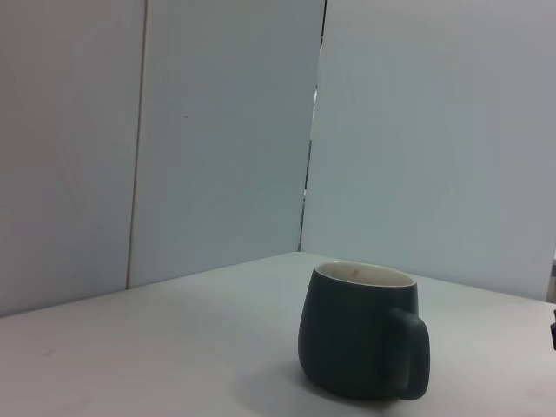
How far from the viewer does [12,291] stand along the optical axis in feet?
1.621

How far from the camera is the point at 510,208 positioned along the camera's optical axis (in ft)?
2.589

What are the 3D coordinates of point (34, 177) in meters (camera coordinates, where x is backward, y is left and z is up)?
(-0.490, 0.218, 0.030)

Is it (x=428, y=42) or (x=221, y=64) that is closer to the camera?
(x=221, y=64)

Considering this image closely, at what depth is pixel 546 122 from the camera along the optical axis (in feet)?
2.478

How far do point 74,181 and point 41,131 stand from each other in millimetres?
59

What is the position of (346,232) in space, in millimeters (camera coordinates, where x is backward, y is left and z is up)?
(-920, -129, -38)

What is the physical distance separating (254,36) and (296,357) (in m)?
0.459

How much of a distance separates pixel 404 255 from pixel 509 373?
0.403 meters

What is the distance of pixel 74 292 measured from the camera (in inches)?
21.73

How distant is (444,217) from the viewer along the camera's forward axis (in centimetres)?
83.6

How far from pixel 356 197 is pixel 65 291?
0.517 m

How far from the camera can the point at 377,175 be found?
88.3 cm

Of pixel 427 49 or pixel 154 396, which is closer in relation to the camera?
pixel 154 396

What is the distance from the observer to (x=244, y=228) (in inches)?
31.35

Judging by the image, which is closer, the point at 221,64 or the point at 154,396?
the point at 154,396

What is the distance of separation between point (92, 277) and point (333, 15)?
59.6 centimetres

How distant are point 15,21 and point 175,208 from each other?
0.908 ft

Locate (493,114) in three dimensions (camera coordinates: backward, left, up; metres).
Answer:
(-0.789, -0.326, 0.143)

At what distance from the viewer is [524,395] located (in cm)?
42.9

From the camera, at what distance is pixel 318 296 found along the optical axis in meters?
0.413

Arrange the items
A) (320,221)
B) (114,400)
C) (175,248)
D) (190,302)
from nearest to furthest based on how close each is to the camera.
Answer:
(114,400) → (190,302) → (175,248) → (320,221)

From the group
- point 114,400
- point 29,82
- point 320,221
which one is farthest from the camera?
point 320,221
